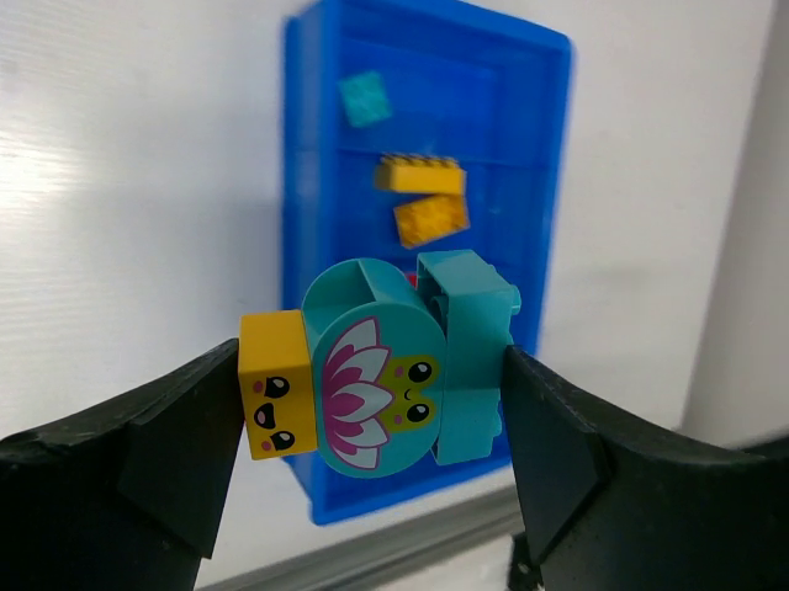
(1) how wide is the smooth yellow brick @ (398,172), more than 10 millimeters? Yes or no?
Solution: Yes
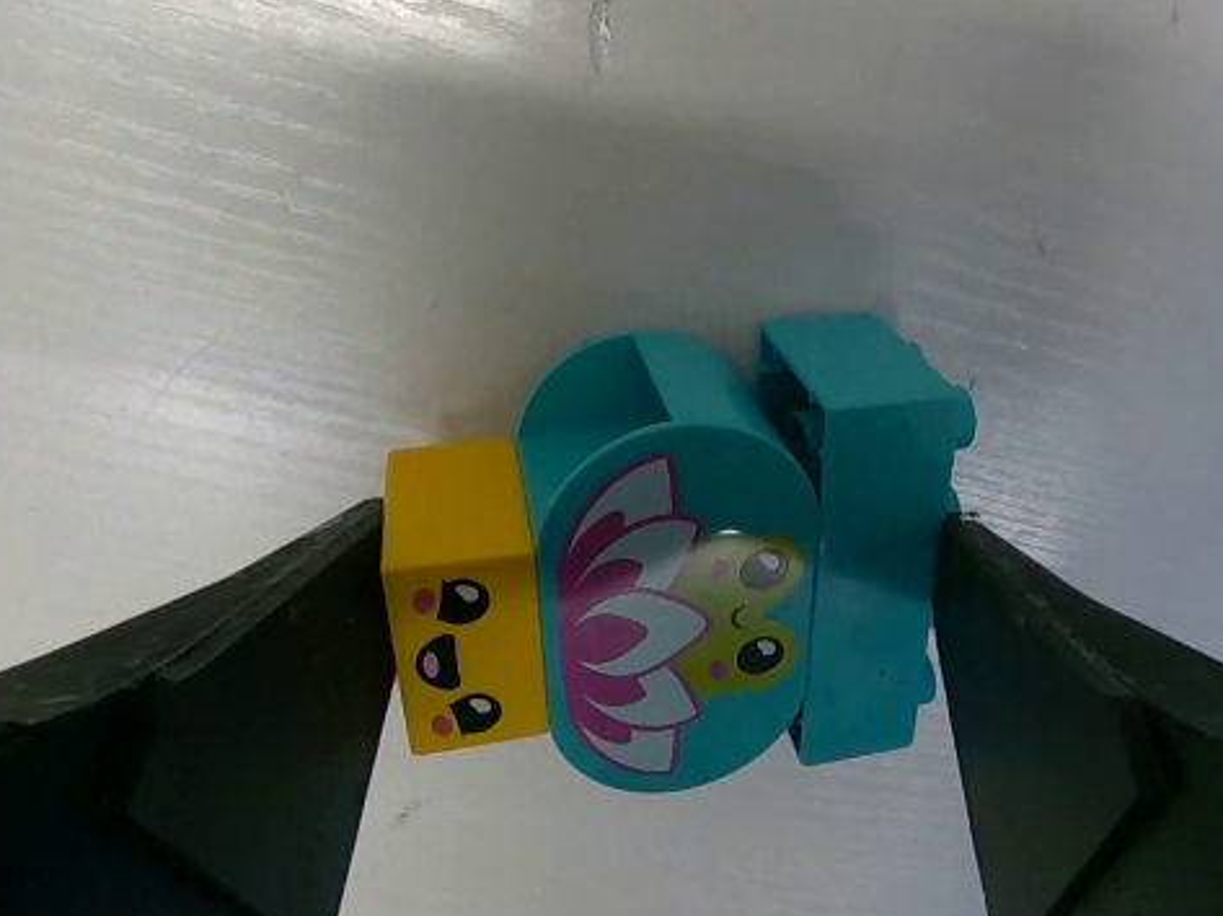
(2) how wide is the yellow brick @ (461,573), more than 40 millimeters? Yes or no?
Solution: No
